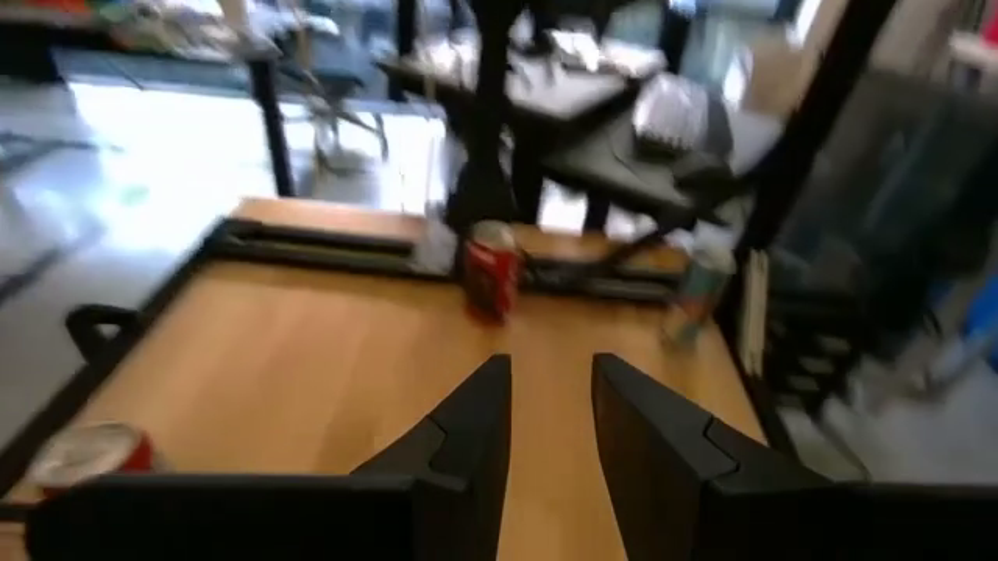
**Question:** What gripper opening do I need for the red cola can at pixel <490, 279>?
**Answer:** 0.068 meters

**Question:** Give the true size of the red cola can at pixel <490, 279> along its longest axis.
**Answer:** 0.124 meters

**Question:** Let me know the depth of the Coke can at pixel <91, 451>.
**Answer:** 0.336 meters

